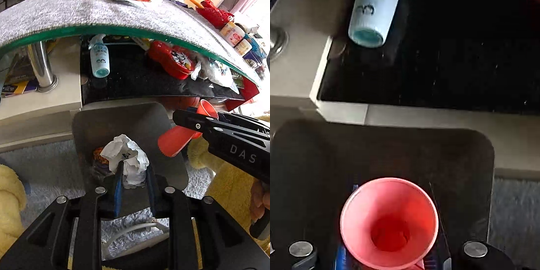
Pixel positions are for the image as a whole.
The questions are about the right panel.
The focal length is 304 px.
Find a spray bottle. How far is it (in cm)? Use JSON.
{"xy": [375, 6], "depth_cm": 27.2}
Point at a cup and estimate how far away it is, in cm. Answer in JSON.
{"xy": [389, 223], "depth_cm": 9.9}
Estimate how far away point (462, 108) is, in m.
0.255
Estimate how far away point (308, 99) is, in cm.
28.5
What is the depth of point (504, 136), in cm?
38.5
